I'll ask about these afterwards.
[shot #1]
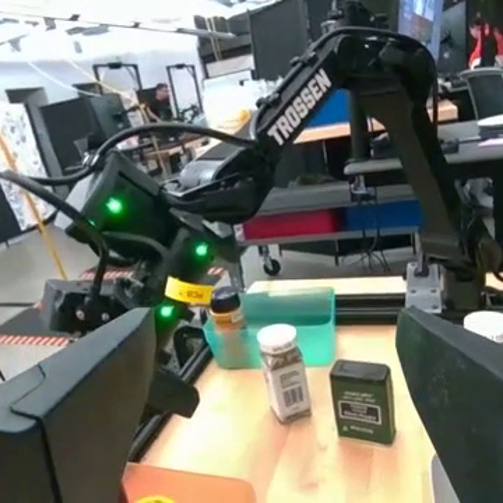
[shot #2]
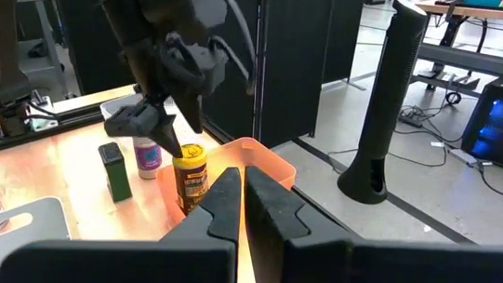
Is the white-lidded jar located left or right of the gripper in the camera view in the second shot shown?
left

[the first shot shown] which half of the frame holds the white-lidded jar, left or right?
right

